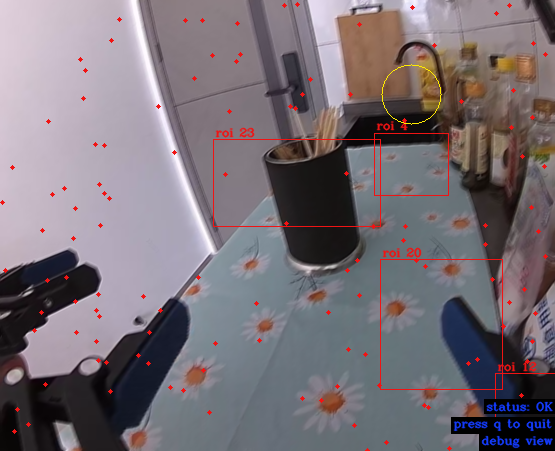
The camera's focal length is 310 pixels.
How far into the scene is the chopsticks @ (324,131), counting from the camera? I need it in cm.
40.1 centimeters
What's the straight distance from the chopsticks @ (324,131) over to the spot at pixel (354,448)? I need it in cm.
37.0 centimeters
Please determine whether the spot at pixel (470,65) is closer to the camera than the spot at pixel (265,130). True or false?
true
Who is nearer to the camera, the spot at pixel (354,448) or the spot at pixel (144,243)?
the spot at pixel (354,448)
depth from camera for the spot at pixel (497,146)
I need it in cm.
39.9 centimeters
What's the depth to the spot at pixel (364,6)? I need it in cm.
96.0 centimeters
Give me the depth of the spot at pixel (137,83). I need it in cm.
147.9 centimeters
